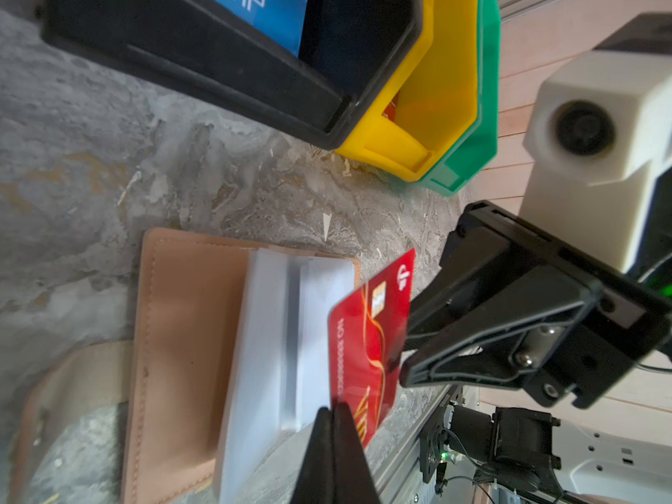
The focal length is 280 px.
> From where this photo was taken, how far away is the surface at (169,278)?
11.9 centimetres
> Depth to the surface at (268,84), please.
11.4 centimetres
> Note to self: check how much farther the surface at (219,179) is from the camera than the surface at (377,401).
3.0 centimetres
